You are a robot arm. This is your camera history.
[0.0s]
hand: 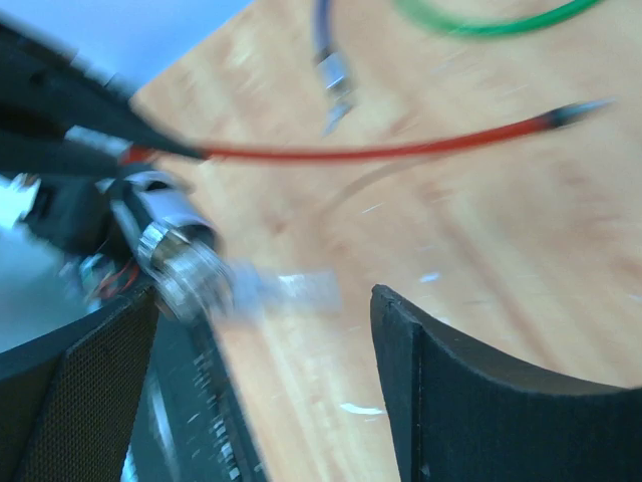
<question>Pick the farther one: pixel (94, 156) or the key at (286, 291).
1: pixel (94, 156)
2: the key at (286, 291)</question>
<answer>2</answer>
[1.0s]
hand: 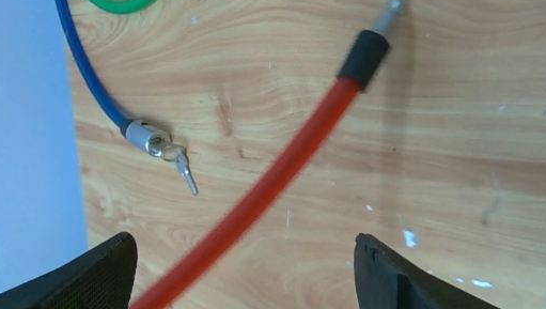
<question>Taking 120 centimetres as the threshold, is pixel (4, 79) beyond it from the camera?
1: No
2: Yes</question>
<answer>1</answer>
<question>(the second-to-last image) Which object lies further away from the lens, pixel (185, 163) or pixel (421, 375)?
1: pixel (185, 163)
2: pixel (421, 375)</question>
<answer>1</answer>
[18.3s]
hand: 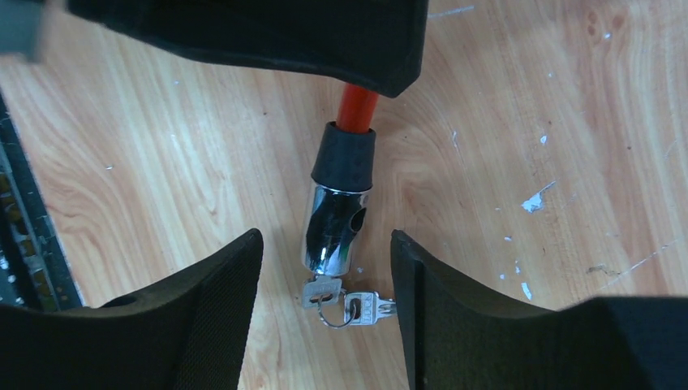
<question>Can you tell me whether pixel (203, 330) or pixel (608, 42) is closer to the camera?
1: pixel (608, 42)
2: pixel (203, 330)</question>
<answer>2</answer>
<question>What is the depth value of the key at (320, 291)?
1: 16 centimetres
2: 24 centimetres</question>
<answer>1</answer>
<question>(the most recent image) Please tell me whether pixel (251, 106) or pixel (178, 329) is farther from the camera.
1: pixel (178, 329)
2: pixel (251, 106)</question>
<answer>2</answer>
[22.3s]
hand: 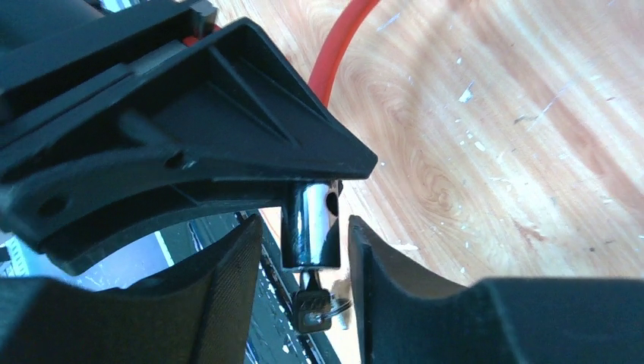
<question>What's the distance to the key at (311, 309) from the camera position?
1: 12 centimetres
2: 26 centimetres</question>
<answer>1</answer>
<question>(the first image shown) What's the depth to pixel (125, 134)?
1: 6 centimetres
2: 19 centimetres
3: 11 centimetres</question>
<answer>2</answer>
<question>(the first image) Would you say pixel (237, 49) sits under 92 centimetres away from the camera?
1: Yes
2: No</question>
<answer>1</answer>
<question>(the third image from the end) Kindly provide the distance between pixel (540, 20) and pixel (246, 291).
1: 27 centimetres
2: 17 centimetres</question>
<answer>1</answer>
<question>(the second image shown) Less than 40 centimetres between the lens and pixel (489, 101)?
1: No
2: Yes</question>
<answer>2</answer>
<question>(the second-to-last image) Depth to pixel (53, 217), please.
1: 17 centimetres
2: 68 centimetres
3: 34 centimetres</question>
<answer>1</answer>
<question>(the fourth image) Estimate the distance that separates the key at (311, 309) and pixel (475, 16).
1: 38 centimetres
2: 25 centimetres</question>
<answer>2</answer>
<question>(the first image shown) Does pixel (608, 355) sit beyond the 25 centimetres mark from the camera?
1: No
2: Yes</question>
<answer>2</answer>
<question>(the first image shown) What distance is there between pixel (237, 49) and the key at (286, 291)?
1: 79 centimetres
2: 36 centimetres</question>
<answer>2</answer>
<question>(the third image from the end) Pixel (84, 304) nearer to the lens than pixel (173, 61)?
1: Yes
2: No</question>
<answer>1</answer>
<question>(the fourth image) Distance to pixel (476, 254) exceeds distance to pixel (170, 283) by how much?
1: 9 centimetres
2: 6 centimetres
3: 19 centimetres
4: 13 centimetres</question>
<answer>3</answer>
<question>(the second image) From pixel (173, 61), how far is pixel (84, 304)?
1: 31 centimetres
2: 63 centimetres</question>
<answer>1</answer>
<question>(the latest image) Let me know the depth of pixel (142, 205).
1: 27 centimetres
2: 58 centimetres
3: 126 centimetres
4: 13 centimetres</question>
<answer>4</answer>
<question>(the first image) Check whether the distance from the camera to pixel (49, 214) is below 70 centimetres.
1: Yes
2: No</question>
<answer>1</answer>
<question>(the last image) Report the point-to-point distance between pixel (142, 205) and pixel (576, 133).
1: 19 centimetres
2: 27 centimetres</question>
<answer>2</answer>
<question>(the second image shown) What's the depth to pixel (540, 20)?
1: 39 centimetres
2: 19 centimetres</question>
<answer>2</answer>
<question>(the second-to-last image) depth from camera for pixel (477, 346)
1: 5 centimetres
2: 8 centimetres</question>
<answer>1</answer>
